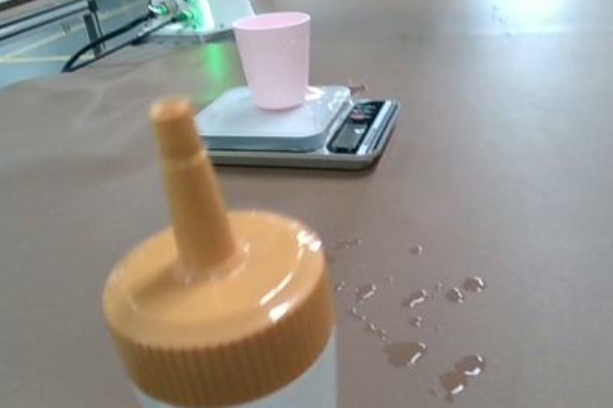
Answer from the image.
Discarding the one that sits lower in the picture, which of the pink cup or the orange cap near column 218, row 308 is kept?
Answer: The pink cup
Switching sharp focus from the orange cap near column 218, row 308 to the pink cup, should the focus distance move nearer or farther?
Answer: Farther
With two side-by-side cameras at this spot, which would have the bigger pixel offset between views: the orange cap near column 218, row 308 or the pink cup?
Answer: The orange cap
